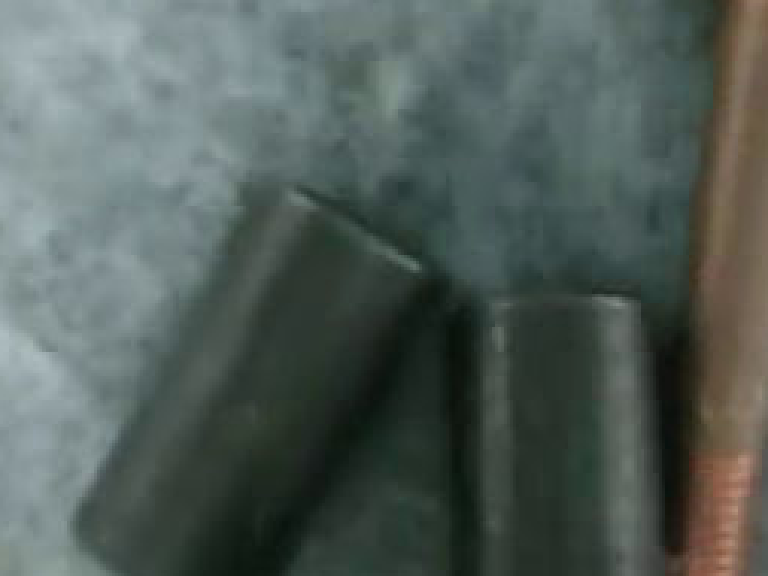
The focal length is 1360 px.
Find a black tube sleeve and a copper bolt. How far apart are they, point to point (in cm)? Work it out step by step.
Black tube sleeve: pixel (560, 501), depth ≈ 10.7 cm
Copper bolt: pixel (757, 189), depth ≈ 11.5 cm
Difference in the image plane ≈ 3.0 cm
Depth difference = 11.5 - 10.7 = 0.8 cm
Total distance = sqrt(difference in the image plane^2 + depth difference^2) = sqrt(3.0^2 + 0.8^2) = 3.1 cm
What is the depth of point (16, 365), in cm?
12.1
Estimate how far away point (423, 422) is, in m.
0.12
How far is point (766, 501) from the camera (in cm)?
12.5
